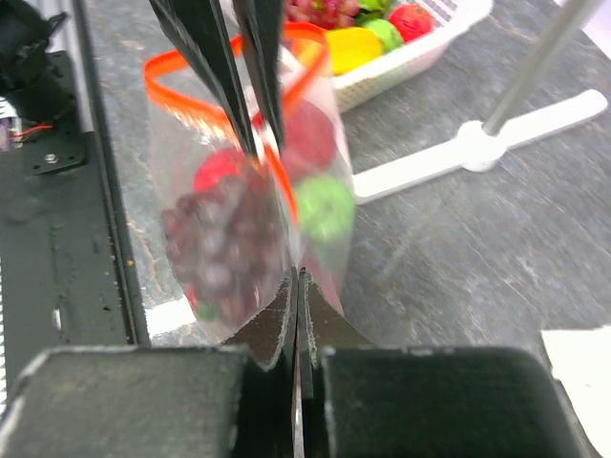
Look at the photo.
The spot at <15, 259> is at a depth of 16 in.
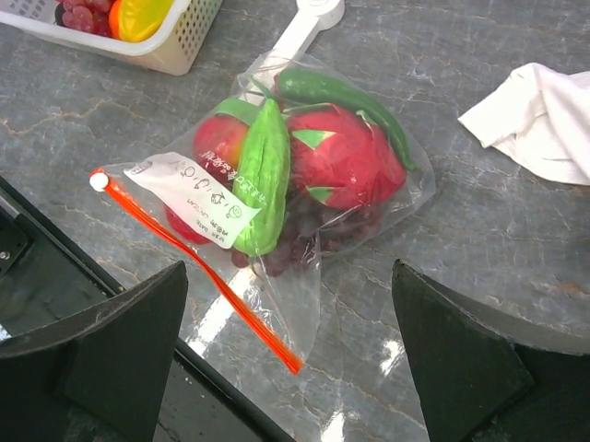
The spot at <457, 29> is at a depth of 16 in.
